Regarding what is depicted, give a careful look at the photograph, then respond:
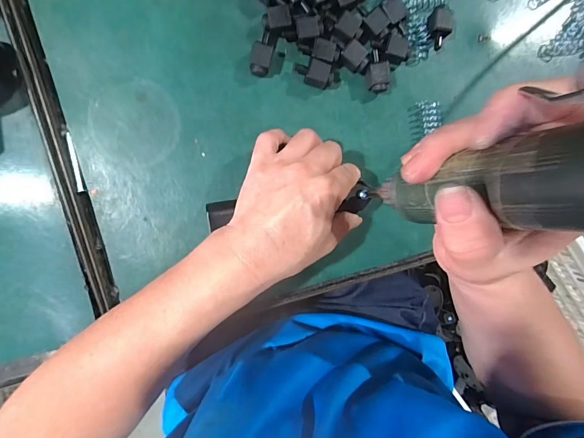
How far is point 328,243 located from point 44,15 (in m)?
0.32

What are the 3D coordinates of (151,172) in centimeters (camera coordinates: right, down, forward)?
(-13.4, -4.5, 33.5)

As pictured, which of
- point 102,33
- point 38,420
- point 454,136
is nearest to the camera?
point 454,136

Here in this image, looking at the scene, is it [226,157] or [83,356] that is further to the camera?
[226,157]

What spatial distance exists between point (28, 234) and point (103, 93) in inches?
5.82

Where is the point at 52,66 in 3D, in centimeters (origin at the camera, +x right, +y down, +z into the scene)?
(-21.7, -13.9, 31.8)

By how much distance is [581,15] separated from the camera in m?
0.35

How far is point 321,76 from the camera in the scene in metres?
0.32

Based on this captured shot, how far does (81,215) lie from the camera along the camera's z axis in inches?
12.90

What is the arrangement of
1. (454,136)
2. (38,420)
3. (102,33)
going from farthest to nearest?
(102,33), (38,420), (454,136)

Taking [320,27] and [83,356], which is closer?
[83,356]

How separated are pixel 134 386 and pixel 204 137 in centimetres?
21.6

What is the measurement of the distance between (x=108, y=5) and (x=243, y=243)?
0.26 meters

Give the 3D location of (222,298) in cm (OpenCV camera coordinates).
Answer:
(-4.9, 5.6, 24.7)

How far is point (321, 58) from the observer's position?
322 millimetres

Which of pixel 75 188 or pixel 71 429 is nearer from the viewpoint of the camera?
pixel 71 429

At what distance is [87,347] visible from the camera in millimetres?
239

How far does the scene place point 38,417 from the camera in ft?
0.74

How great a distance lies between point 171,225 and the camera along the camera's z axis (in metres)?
0.34

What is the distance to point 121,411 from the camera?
24.6 centimetres

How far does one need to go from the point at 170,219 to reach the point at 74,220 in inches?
3.33

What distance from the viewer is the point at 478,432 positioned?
0.805ft

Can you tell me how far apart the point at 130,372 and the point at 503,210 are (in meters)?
0.24
